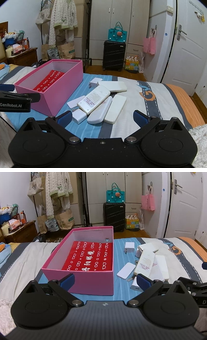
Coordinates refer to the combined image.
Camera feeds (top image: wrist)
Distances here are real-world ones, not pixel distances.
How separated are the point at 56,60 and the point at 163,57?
128.3 centimetres

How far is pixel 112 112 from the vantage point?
1.018 feet

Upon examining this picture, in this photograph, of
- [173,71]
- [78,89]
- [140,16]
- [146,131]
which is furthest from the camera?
[140,16]

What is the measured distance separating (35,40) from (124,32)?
5.335 feet

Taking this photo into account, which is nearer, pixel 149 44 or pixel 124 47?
pixel 149 44

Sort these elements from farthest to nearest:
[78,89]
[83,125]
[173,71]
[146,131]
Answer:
[173,71], [78,89], [83,125], [146,131]

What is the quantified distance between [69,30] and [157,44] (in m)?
1.50

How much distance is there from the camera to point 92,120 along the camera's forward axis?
0.885 ft

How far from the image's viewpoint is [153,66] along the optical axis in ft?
4.16

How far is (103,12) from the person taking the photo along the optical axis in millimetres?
1269

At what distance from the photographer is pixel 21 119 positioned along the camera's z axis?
10.36 inches

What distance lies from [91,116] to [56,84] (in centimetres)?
15.3

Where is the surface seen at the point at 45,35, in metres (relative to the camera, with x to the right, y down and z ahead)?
(-1.095, -1.077, 1.402)

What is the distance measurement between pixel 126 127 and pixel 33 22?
2.06m

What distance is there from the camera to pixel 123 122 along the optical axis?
29.0cm

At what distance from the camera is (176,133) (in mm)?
51

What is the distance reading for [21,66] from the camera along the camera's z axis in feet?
2.23

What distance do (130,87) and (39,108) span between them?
1.345ft

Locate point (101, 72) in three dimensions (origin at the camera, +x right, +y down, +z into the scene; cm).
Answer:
(-1.5, -31.7, 163.4)

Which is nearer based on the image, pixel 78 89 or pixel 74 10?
pixel 78 89

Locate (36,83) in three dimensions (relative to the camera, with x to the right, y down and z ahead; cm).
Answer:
(-34.0, -3.7, 41.7)

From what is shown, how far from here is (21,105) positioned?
0.362ft

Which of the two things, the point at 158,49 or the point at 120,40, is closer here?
the point at 158,49
